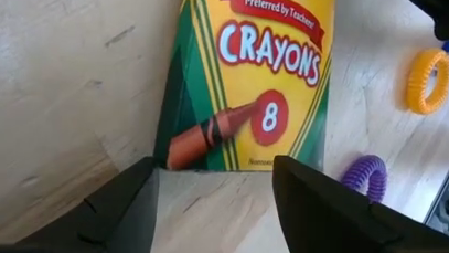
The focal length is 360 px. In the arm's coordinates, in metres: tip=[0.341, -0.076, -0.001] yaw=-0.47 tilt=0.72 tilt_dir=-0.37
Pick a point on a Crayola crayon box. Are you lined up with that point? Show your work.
Crayola crayon box: at (245, 97)
Where the gripper would land if lowered straight down: (219, 168)
Error right in the image: about 0.010 m
Error up in the image: about 0.021 m
Image right, in the arm's axes = (cos(yaw), sin(yaw)) = (cos(-0.47), sin(-0.47)) = (0.892, -0.453)
Image up, in the arm's axes = (-sin(yaw), cos(yaw)) = (0.453, 0.892)
Move = error right * image right + error up * image up = 0.010 * (0.892, -0.453) + 0.021 * (0.453, 0.892) = (0.018, 0.014) m
Goal = tip + move = (0.341, -0.076) + (0.018, 0.014) = (0.359, -0.062) m
Distance to move = sqrt(0.018^2 + 0.014^2) = 0.023 m
Lined up (within 0.02 m)? 0.023 >= 0.02, so no
